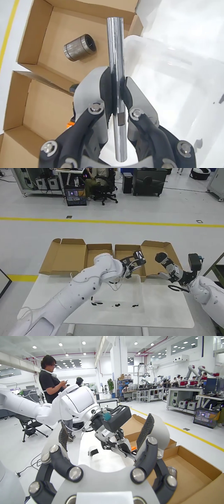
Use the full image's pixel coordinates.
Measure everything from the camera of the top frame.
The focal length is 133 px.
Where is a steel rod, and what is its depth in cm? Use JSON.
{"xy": [115, 43], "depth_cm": 11.9}
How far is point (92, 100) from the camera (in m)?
0.10
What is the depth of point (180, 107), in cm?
29.4
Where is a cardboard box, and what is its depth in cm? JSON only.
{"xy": [37, 35], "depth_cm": 41.0}
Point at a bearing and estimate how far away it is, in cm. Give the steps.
Position in the image: (79, 47)
Opposite edges: (65, 55), (94, 41)
Span in the image = sqrt((94 - 65)^2 + (55 - 41)^2) = 32 px
Real span: about 8.5 cm
Distance from the camera = focal length * real span / span in the image = 133 * 8.5 / 32 = 35.3 cm
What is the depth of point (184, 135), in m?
0.29
